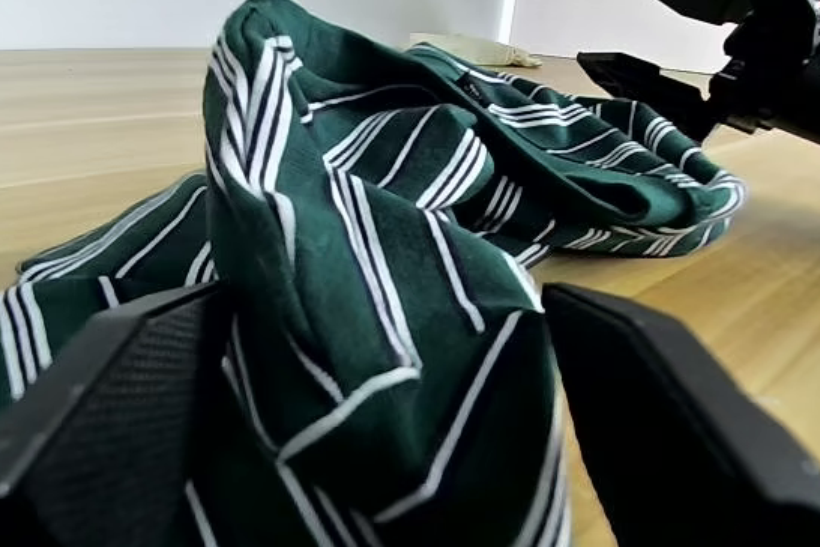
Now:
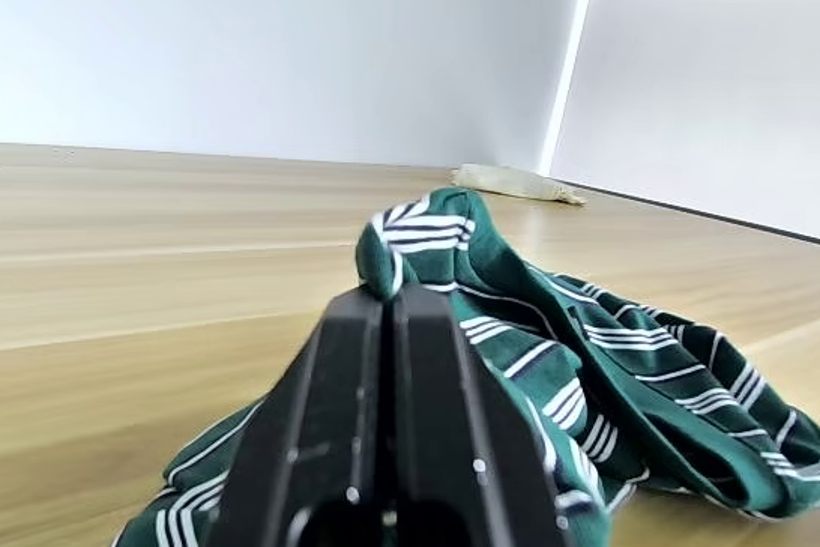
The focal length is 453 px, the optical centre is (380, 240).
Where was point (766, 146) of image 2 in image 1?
out of view
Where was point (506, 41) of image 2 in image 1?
out of view
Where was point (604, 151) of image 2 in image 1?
[563, 8]
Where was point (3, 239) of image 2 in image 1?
out of view
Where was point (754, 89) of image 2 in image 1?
out of view
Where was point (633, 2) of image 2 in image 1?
out of view
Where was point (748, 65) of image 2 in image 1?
out of view
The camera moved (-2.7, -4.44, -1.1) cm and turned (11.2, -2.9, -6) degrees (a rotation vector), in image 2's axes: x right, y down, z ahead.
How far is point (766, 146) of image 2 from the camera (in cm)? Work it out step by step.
Same point in image 1: out of view, so can't triangulate
Estimated depth ~ 76.2 cm
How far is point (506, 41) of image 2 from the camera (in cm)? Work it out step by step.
Same point in image 1: out of view, so can't triangulate
Estimated depth ~ 89.9 cm
